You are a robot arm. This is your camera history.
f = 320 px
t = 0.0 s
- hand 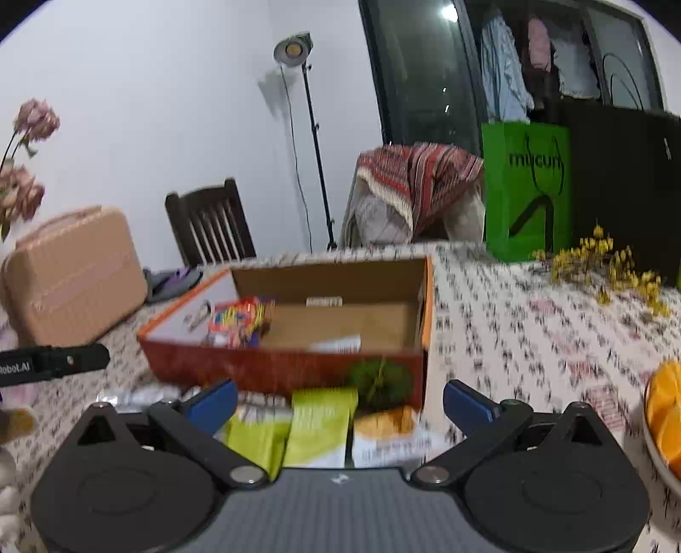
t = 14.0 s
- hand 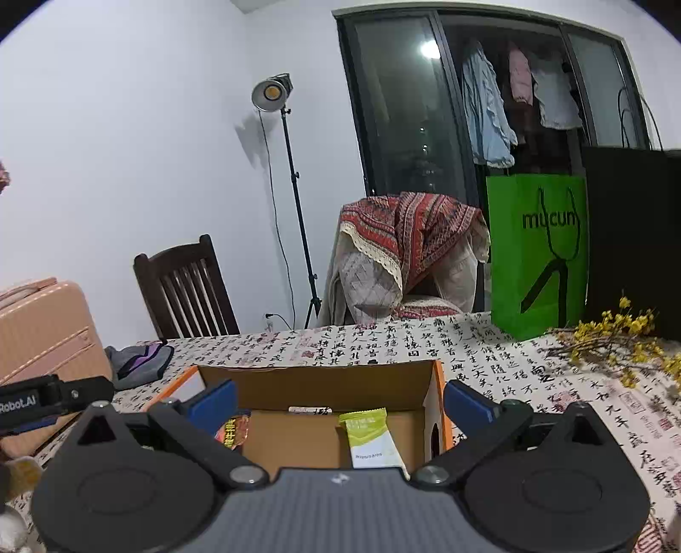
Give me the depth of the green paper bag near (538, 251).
42.1 cm
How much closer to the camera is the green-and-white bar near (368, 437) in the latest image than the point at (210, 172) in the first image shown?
79.7 cm
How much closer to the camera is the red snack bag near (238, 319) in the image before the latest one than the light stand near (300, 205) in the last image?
122.1 cm
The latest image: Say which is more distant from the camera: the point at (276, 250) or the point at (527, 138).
the point at (527, 138)
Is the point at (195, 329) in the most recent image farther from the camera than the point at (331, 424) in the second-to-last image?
yes
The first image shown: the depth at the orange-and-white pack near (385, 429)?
22.6 cm
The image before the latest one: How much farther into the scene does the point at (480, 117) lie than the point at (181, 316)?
117.7 cm
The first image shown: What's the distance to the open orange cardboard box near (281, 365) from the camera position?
26.8 cm
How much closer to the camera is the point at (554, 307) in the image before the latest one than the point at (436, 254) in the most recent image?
67.3 cm
